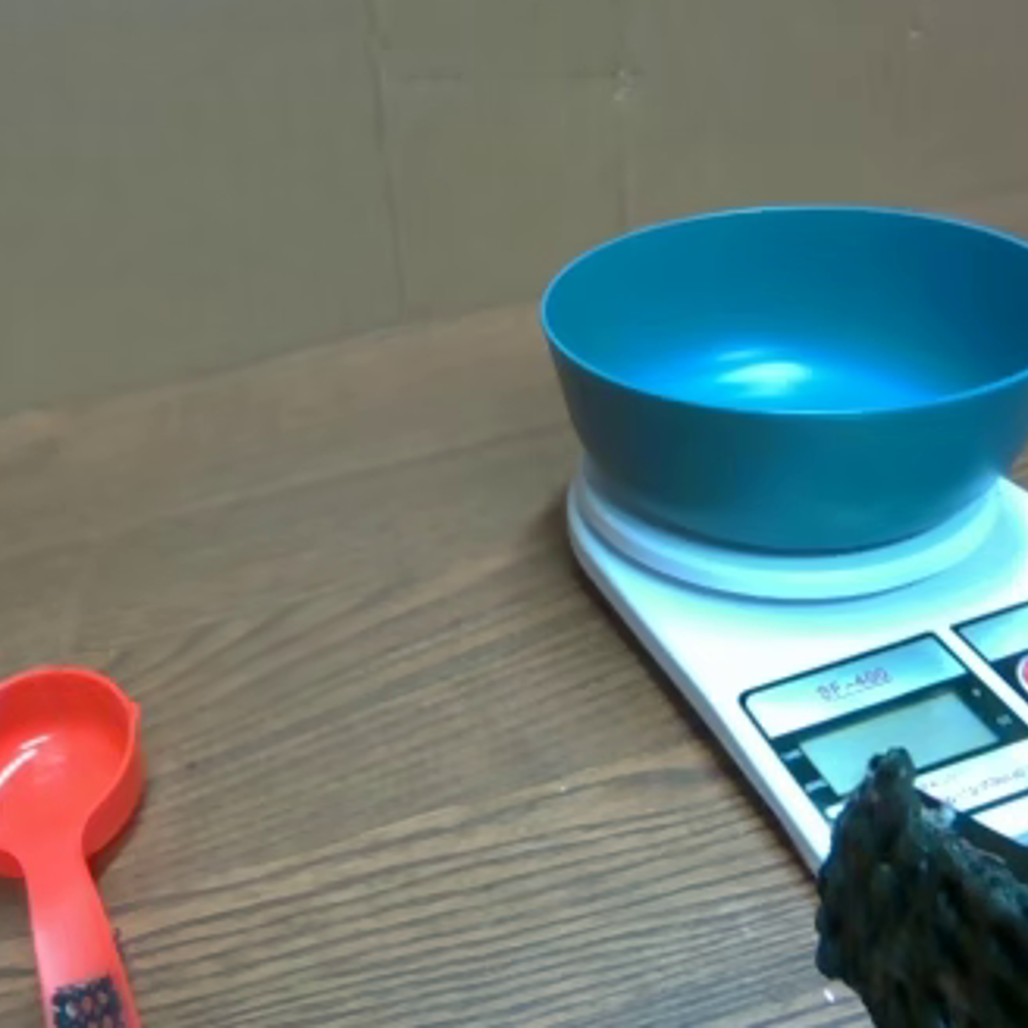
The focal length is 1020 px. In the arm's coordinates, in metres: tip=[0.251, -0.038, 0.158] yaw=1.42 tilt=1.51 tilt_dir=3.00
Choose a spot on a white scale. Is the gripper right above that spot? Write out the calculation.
White scale: pixel (991, 647)
Spot straight below the gripper: below the image
Offset right in the image ≈ 0.167 m
Offset up in the image ≈ 0.170 m
Image right, in the arm's axes = (cos(yaw), sin(yaw)) = (cos(1.42), sin(1.42)) = (0.150, 0.989)
Image up, in the arm's axes = (-sin(yaw), cos(yaw)) = (-0.989, 0.150)
Move = offset right × image right + offset up × image up = 0.167 × (0.150, 0.989) + 0.170 × (-0.989, 0.150) = (-0.143, 0.191) m
New position = tip + move = (0.251, -0.038) + (-0.143, 0.191) = (0.108, 0.153) m
Length of the move = √((-0.143)² + 0.191²) = 0.239 m
Lined up (within 0.02 m)? 0.239 ≥ 0.02, so no
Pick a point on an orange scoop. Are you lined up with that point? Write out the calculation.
Orange scoop: pixel (36, 766)
Spot straight below the gripper: below the image
Offset right in the image ≈ -0.128 m
Offset up in the image ≈ 0.170 m
Image right, in the arm's axes = (cos(yaw), sin(yaw)) = (cos(1.42), sin(1.42)) = (0.150, 0.989)
Image up, in the arm's axes = (-sin(yaw), cos(yaw)) = (-0.989, 0.150)
Move = offset right × image right + offset up × image up = -0.128 × (0.150, 0.989) + 0.170 × (-0.989, 0.150) = (-0.187, -0.101) m
New position = tip + move = (0.251, -0.038) + (-0.187, -0.101) = (0.064, -0.139) m
Length of the move = √((-0.187)² + (-0.101)²) = 0.213 m
Lined up (within 0.02 m)? 0.213 ≥ 0.02, so no
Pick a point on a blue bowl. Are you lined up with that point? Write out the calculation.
Blue bowl: pixel (810, 352)
Spot straight below the gripper: below the image
Offset right in the image ≈ 0.163 m
Offset up in the image ≈ 0.312 m
Image right, in the arm's axes = (cos(yaw), sin(yaw)) = (cos(1.42), sin(1.42)) = (0.150, 0.989)
Image up, in the arm's axes = (-sin(yaw), cos(yaw)) = (-0.989, 0.150)
Move = offset right × image right + offset up × image up = 0.163 × (0.150, 0.989) + 0.312 × (-0.989, 0.150) = (-0.284, 0.208) m
New position = tip + move = (0.251, -0.038) + (-0.284, 0.208) = (-0.033, 0.170) m
Length of the move = √((-0.284)² + 0.208²) = 0.352 m
Lined up (within 0.02 m)? 0.352 ≥ 0.02, so no
